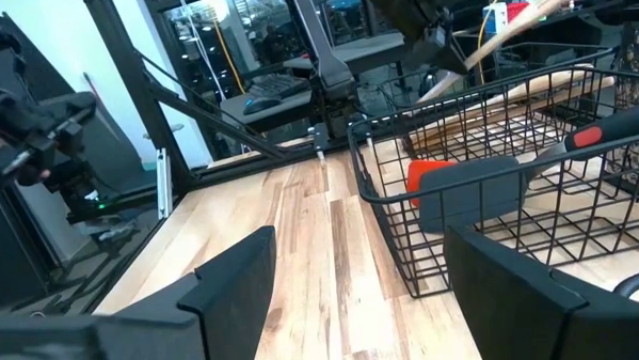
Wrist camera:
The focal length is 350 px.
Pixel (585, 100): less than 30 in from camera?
Yes.
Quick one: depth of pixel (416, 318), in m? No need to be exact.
Around 0.29 m.
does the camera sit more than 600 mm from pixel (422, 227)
No.
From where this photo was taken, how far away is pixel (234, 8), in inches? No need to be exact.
Its depth is about 137 in.
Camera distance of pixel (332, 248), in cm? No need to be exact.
About 43 cm.
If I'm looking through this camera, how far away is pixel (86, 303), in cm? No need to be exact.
Roughly 46 cm from the viewpoint.
